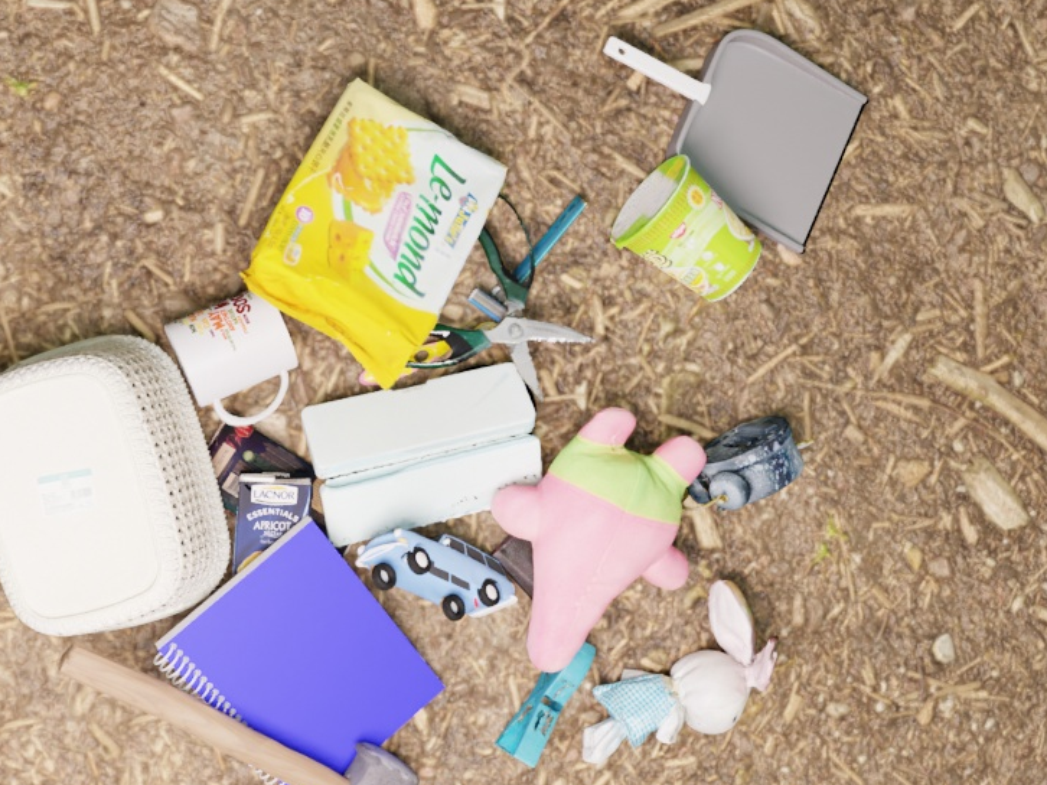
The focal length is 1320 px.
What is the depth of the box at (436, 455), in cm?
114.9
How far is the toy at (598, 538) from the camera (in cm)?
114.3
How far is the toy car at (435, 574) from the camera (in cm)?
113.6
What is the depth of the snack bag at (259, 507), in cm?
115.1
